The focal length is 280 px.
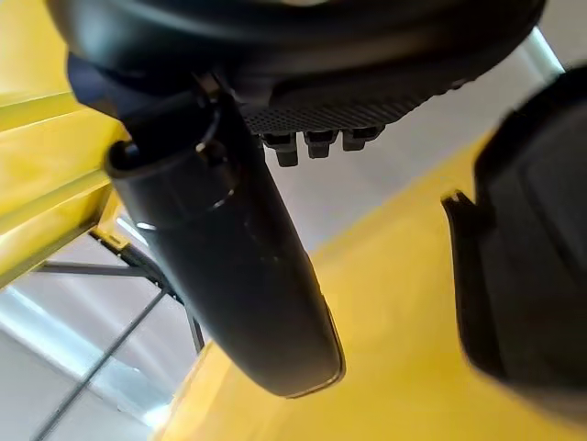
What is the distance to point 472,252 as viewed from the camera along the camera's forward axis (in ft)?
0.538

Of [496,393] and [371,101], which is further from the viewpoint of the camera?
[496,393]

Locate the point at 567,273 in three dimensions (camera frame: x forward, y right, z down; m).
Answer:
(0.120, 0.120, 0.019)

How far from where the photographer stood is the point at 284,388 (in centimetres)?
8.4

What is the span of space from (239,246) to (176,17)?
3.8cm

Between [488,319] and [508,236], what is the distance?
4.9cm

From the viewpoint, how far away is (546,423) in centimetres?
11.2

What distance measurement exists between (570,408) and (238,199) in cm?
14.5

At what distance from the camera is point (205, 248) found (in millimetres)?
54

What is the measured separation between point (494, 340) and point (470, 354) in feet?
0.043

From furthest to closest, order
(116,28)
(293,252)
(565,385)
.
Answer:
(565,385) > (293,252) > (116,28)

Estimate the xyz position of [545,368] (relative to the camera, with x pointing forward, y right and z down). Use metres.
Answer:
(0.111, 0.102, 0.056)

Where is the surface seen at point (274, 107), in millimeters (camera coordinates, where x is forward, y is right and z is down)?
(62, -4, -27)

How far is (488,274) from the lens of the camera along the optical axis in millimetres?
149

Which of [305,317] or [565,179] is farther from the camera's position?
[565,179]

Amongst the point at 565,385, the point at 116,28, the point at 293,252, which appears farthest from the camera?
the point at 565,385

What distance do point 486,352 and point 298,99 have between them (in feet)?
0.475

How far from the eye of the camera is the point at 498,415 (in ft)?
0.414

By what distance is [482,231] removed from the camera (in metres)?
0.168

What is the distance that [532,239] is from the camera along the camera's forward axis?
14.0 centimetres

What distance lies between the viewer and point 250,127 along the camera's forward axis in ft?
0.255

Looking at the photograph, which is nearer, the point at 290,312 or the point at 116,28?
the point at 116,28

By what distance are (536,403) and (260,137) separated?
0.155 meters
